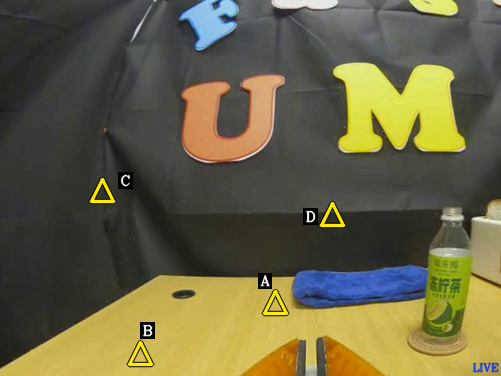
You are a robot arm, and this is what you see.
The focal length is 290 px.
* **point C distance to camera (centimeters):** 79.8
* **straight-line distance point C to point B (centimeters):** 62.5
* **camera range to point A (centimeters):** 49.8
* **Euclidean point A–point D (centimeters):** 27.1
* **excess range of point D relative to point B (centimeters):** 33.1
